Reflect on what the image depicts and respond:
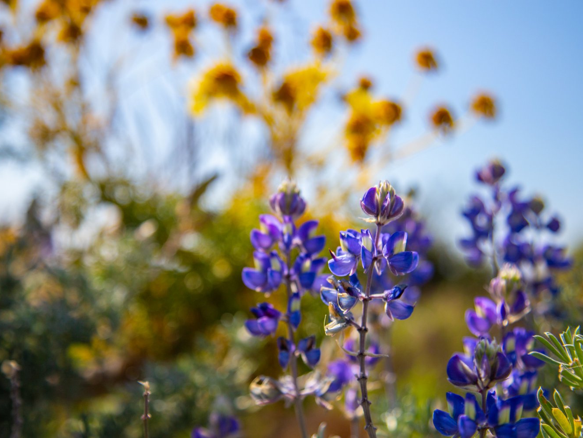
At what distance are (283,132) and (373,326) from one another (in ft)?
1.92

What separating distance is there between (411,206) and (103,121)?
1230mm

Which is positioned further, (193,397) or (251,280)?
(193,397)

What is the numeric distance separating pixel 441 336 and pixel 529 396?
1.27m

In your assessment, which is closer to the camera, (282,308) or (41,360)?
(41,360)

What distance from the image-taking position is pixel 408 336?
124 cm

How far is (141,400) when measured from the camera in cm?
59

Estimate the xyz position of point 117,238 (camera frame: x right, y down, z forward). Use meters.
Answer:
(-0.30, 0.03, 0.85)

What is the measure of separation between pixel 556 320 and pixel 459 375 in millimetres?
390

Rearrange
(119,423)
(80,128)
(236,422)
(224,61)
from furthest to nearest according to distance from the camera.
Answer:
(80,128) → (224,61) → (119,423) → (236,422)

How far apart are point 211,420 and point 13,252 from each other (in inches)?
15.4

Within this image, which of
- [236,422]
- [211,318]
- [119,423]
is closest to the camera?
[236,422]

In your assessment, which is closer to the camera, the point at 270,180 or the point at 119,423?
the point at 119,423

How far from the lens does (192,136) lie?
1889 millimetres

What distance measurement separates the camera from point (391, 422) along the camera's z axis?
380 mm

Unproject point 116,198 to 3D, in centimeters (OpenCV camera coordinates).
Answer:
(-36, -4, 101)

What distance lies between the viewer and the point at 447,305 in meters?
1.89

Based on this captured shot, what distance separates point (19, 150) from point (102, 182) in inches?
16.1

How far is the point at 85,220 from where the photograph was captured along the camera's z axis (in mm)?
977

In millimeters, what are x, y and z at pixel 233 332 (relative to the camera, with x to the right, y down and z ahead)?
(-82, 159, 683)

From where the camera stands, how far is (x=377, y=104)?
0.98 metres

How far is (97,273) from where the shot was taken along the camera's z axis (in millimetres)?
785

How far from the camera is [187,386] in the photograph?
2.04 feet
